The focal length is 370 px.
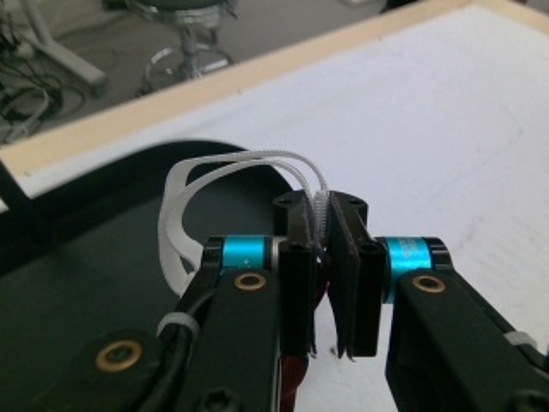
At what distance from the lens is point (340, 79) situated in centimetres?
39.1

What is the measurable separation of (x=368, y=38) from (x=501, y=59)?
6.37 inches

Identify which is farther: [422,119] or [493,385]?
[422,119]

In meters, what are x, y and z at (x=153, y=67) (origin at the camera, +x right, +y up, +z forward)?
(-0.471, 0.538, 1.454)

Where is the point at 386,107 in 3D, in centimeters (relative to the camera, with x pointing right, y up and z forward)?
(11.0, 9.7, 36.3)

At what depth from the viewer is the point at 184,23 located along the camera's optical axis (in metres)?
1.049

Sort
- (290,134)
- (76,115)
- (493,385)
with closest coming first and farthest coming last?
(493,385) < (290,134) < (76,115)

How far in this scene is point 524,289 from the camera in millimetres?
243

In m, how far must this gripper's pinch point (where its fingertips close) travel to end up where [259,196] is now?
0.174

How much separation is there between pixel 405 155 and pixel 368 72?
12.9 cm

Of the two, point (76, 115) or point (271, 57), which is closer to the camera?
point (271, 57)

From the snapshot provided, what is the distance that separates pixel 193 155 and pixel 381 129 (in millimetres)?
174

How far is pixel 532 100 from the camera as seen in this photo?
14.90 inches

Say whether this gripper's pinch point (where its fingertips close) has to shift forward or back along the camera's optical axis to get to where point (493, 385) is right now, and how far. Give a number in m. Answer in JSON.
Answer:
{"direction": "back", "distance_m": 0.070}

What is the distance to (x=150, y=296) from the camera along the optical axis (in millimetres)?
233

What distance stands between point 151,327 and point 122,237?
2.79 inches

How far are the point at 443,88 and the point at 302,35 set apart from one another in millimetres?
1604

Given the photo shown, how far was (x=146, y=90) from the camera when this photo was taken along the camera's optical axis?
1.380 metres

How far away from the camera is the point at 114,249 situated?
254 millimetres

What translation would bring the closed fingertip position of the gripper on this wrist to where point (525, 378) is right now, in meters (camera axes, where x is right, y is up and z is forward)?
(0.018, -0.013, -0.070)

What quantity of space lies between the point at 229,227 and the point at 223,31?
1.790 m

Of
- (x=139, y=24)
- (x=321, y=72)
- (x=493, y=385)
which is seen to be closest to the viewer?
(x=493, y=385)

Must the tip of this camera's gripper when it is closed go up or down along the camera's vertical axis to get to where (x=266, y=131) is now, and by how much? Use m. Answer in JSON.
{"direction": "up", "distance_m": 0.075}

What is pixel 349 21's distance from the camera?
193.1 centimetres

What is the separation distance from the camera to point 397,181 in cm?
30.2

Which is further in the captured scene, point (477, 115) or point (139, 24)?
point (139, 24)

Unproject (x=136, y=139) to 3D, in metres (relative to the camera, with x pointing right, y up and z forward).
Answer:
(-0.120, 0.058, 0.326)
